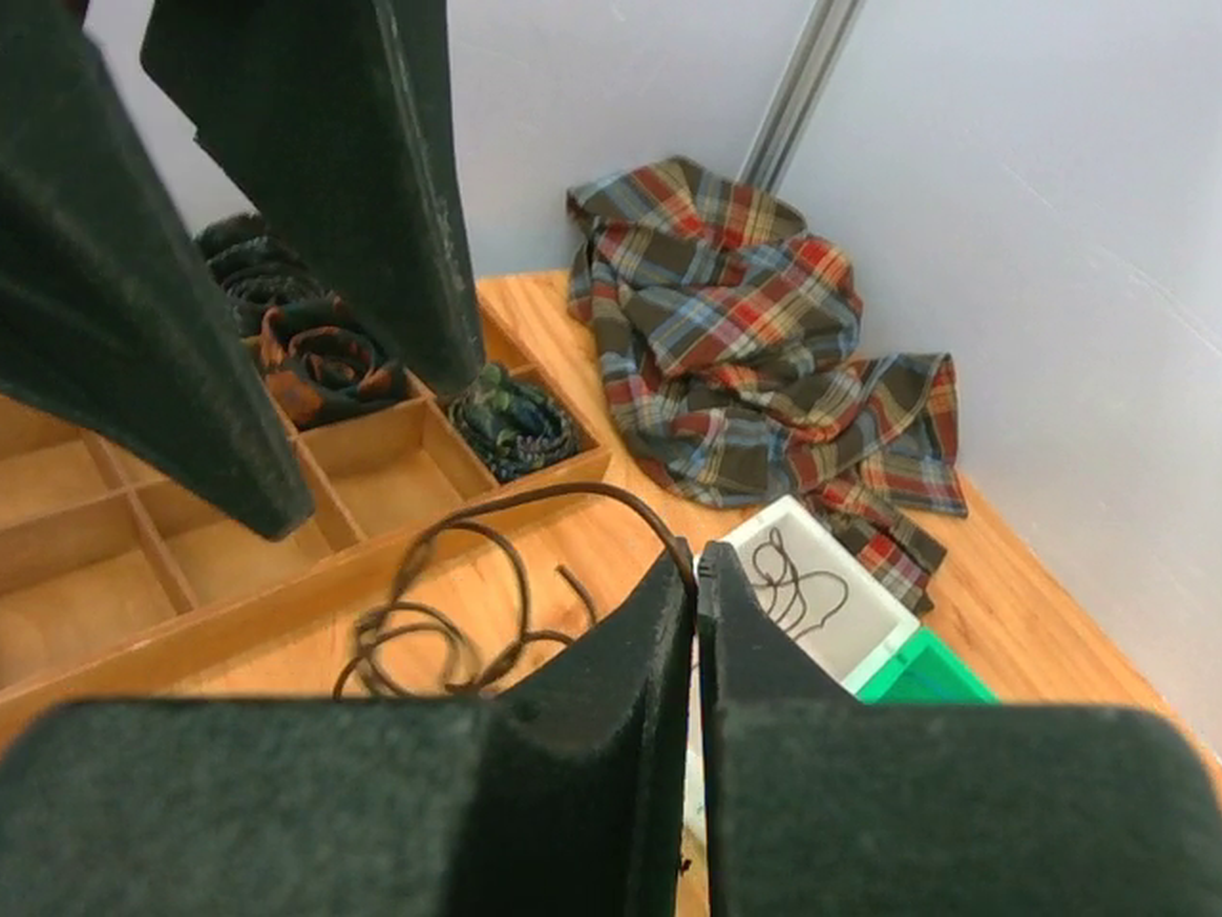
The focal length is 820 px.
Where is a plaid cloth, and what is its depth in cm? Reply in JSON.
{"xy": [757, 419], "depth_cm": 66.1}
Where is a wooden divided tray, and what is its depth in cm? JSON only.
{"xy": [109, 587], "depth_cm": 42.6}
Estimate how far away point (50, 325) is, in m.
0.10
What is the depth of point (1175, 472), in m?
0.62
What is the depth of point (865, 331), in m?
0.82
